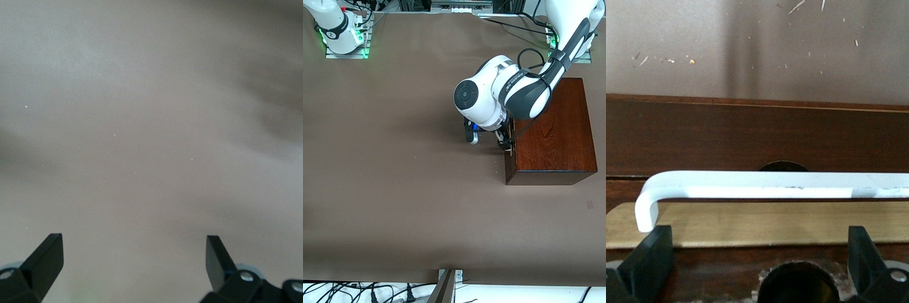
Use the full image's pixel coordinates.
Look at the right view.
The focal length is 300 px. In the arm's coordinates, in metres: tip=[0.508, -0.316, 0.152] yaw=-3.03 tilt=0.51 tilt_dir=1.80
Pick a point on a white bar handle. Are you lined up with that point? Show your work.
White bar handle: pixel (784, 184)
Going straight down, the gripper lands at: (760, 238)
Offset right in the image ≈ 0.014 m
Offset up in the image ≈ 0.036 m
Image right, in the arm's axes = (cos(yaw), sin(yaw)) = (cos(-3.03), sin(-3.03)) = (-0.994, -0.111)
Image up, in the arm's axes = (-sin(yaw), cos(yaw)) = (0.111, -0.994)
Move = offset right · image right + offset up · image up = 0.014 · (-0.994, -0.111) + 0.036 · (0.111, -0.994) = (-0.010, -0.037) m
Goal = tip + move = (0.508, -0.316) + (-0.010, -0.037) = (0.498, -0.353) m
Distance to move = √((-0.010)² + (-0.037)²) = 0.038 m
Lined up (within 0.02 m)? 0.038 ≥ 0.02, so no
